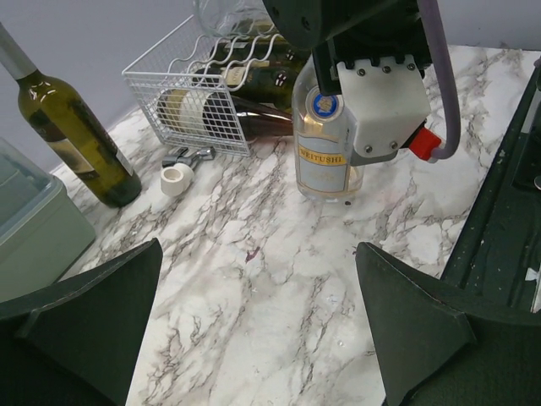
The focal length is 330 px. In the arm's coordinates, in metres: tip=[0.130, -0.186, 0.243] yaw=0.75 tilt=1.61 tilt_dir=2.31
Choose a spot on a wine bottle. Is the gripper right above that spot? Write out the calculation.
Wine bottle: at (51, 106)
Where the gripper would land: (318, 386)
Error right in the image ≈ -0.289 m
Error up in the image ≈ 0.290 m
Image right, in the arm's axes = (cos(yaw), sin(yaw)) = (cos(0.75), sin(0.75)) = (0.732, 0.682)
Image up, in the arm's axes = (-sin(yaw), cos(yaw)) = (-0.682, 0.732)
Move = error right × image right + error up × image up = -0.289 × (0.732, 0.682) + 0.290 × (-0.682, 0.732) = (-0.409, 0.015) m
Goal = tip + move = (0.130, -0.186) + (-0.409, 0.015) = (-0.279, -0.171) m
Distance to move = √((-0.409)² + 0.015²) = 0.409 m
Lined up (within 0.02 m)? 0.409 ≥ 0.02, so no
